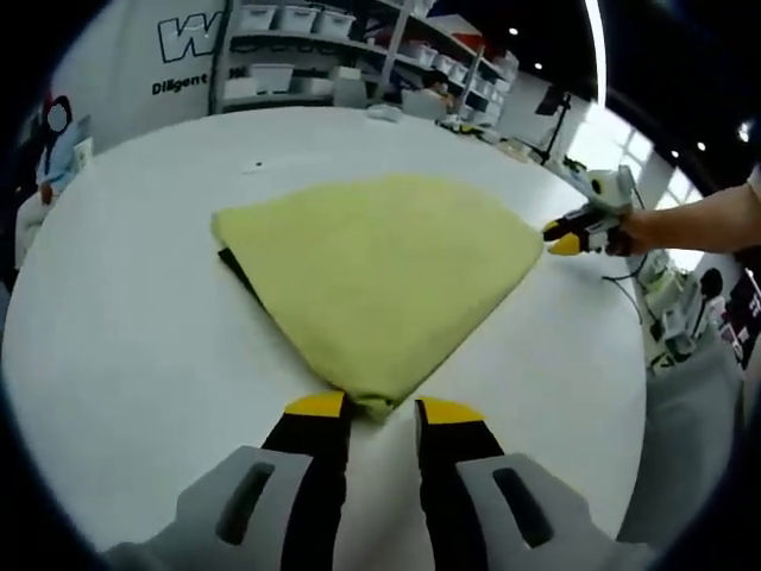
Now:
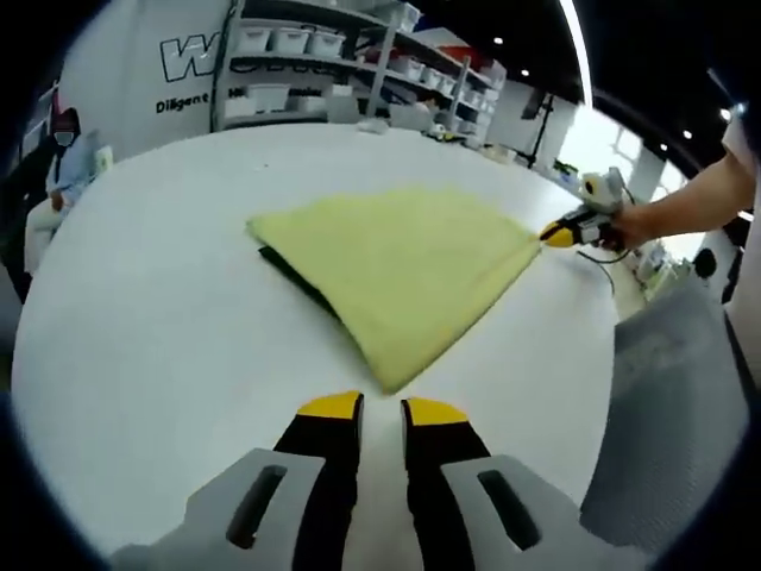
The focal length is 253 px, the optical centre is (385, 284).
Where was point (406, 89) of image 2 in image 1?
[416, 75]
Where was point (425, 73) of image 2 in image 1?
[437, 59]
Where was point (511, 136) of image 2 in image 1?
[524, 129]
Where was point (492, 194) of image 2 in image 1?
[526, 208]
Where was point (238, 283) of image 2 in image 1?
[217, 409]
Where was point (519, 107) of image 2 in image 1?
[533, 101]
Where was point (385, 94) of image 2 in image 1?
[394, 78]
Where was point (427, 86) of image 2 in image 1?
[438, 72]
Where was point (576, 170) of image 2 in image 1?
[584, 168]
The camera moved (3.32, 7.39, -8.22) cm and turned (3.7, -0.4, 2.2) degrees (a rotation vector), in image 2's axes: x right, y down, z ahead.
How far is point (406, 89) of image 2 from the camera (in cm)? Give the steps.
Match in image 1: (416, 75)
Lens distortion: too large to triangulate
Estimated depth ≈ 288.6 cm
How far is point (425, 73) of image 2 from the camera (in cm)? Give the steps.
Match in image 1: (437, 59)
Lens distortion: too large to triangulate
Estimated depth ≈ 230.0 cm
